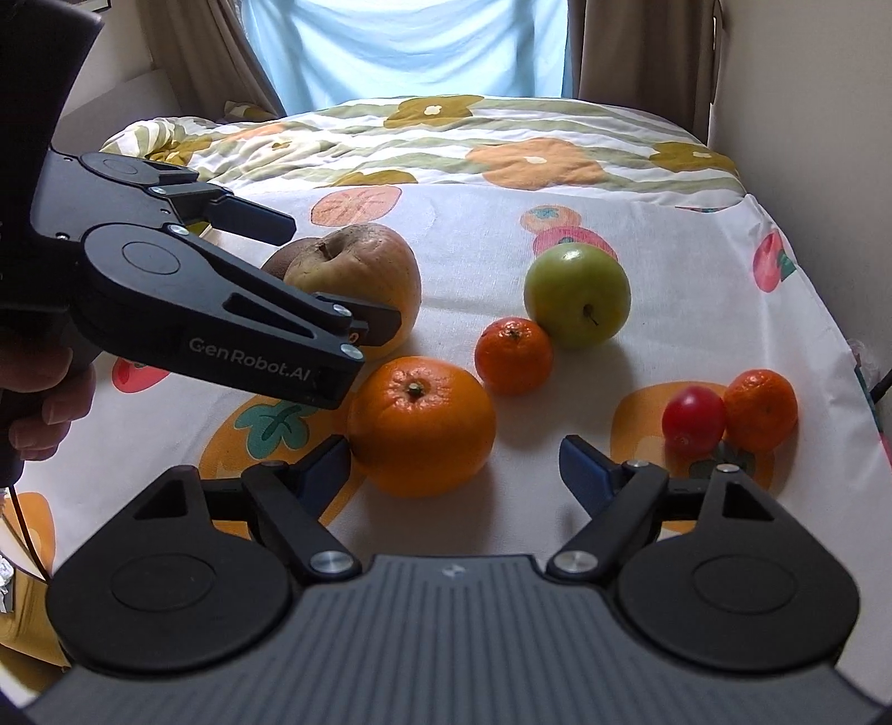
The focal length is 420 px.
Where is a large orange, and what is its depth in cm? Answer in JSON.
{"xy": [422, 419], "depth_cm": 12.5}
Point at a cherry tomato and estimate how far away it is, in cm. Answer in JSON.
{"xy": [695, 414], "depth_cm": 15.5}
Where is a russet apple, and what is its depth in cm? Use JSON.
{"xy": [367, 262], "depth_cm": 18.2}
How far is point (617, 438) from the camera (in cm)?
17.5
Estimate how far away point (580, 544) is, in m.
0.062
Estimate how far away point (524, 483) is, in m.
0.165
